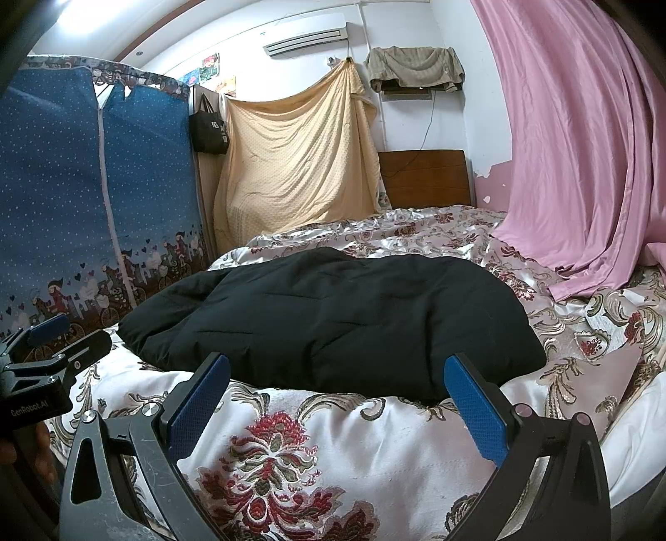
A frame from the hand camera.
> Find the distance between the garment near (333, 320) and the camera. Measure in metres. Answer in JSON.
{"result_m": 0.234}
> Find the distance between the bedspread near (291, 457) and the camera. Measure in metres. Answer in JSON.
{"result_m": 0.139}
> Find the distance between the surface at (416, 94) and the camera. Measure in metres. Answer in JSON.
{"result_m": 1.607}
